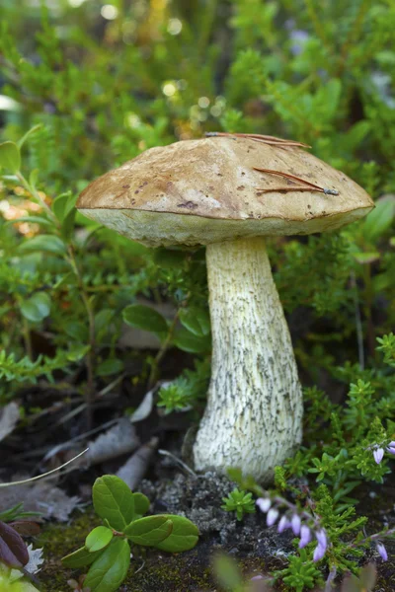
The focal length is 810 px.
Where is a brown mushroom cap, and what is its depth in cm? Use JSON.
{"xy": [219, 193], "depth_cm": 26.2}
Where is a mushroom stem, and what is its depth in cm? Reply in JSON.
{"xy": [247, 367], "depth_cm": 30.4}
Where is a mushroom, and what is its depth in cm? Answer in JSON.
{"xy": [234, 272], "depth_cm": 30.1}
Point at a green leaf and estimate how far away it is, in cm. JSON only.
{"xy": [114, 501], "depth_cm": 26.2}
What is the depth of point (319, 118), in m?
0.386
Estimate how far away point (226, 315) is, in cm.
30.5
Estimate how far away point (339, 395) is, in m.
0.352
